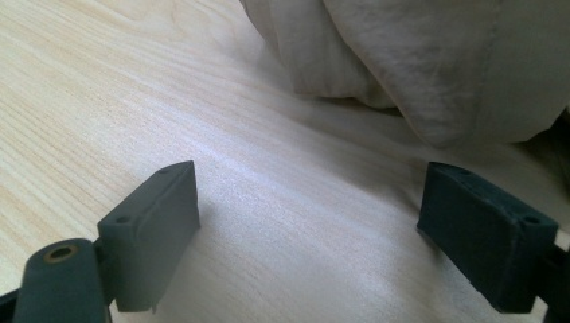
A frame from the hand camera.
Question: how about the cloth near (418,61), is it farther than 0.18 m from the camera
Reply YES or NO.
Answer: NO.

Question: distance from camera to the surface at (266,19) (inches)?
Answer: 4.2 in.

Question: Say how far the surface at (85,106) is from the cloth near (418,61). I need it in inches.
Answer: 5.3 in.

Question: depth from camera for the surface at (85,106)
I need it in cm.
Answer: 12.9 cm.

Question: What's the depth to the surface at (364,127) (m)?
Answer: 0.124 m.

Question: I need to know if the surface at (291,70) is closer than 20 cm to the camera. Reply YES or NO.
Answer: YES.

